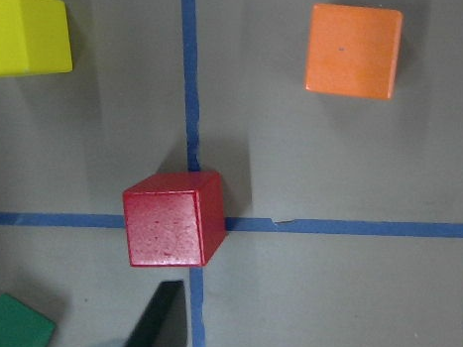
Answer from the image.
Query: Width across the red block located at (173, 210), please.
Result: It's about 6.4 centimetres across.
